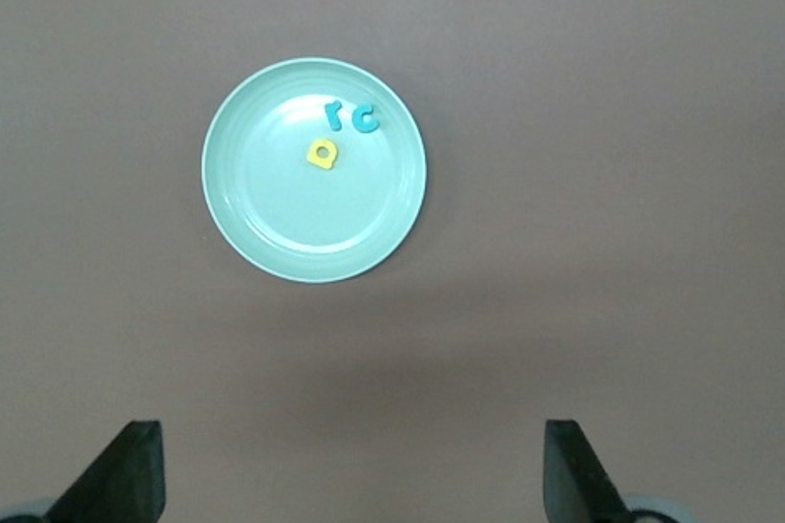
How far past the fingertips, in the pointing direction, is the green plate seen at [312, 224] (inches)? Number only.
16.8
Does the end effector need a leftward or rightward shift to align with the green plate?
left
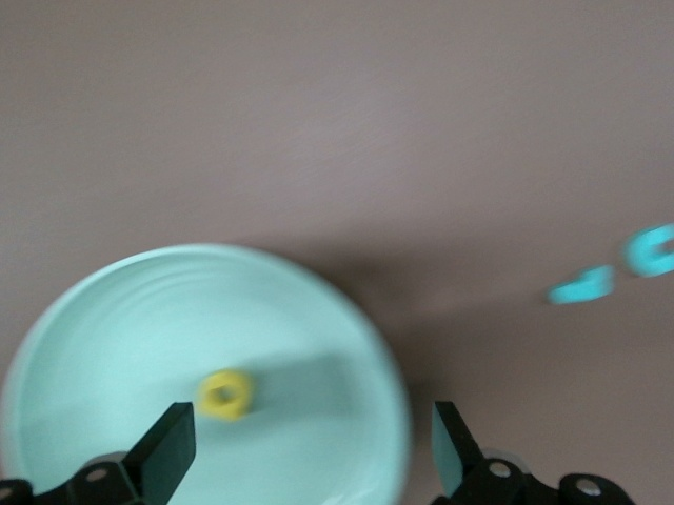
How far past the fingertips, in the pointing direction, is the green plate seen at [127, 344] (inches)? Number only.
2.0
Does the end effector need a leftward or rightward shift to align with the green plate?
left
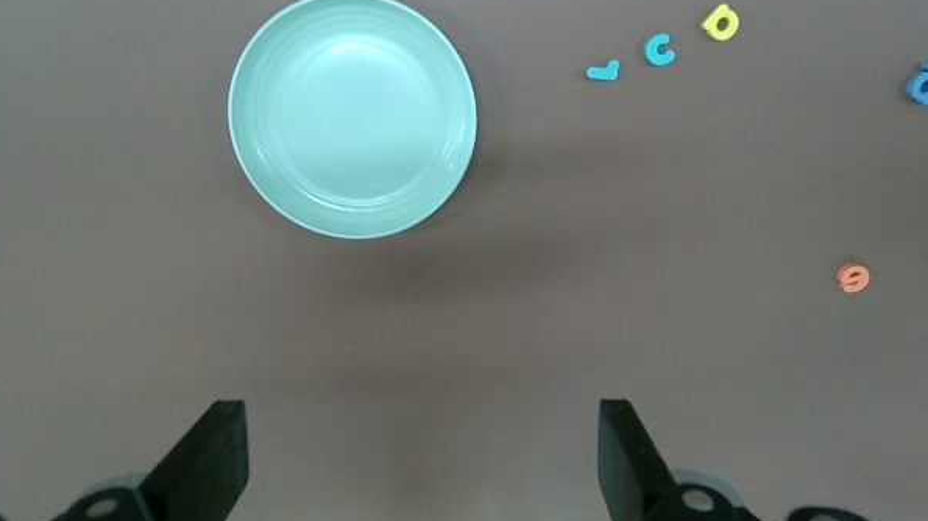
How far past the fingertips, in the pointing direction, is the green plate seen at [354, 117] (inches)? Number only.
13.6
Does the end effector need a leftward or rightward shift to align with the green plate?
left
